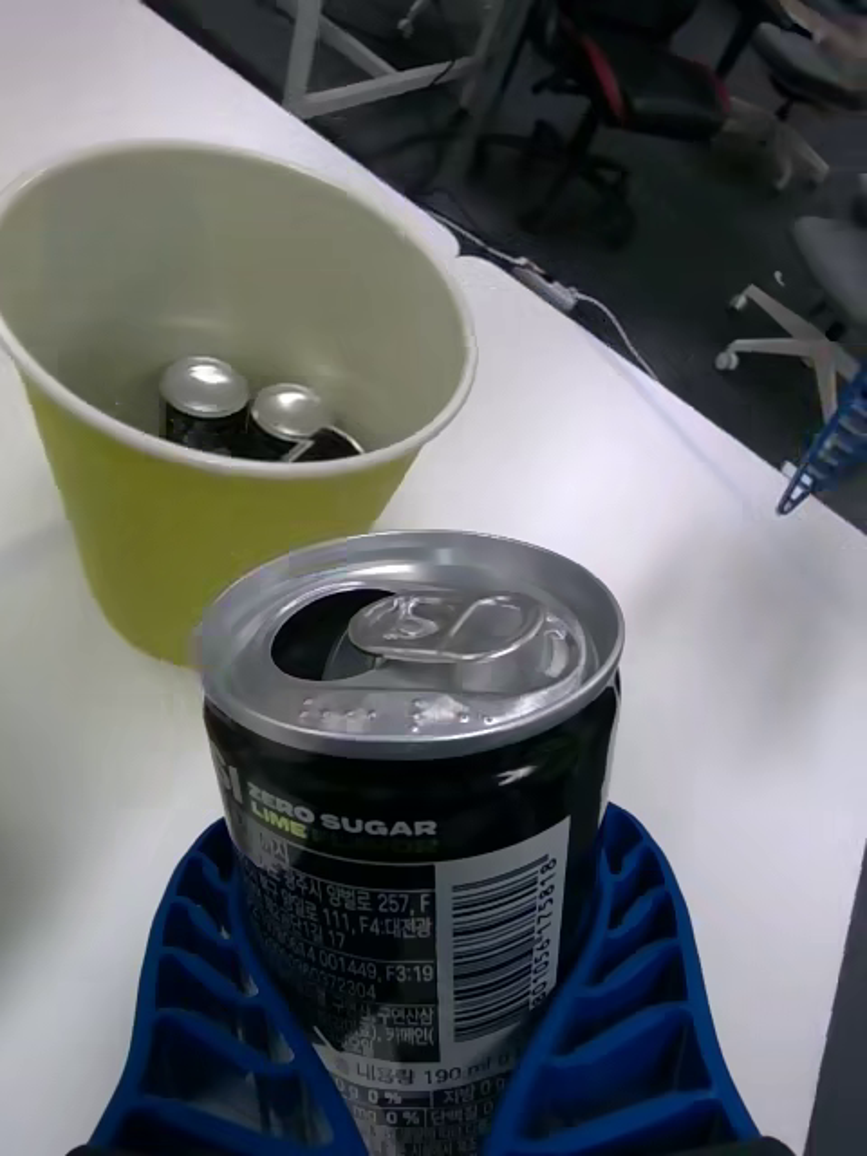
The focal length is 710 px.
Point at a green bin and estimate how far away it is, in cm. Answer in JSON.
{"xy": [127, 508], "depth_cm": 29.5}
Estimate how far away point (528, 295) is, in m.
0.775
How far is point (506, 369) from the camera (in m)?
0.695
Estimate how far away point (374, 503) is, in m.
0.323
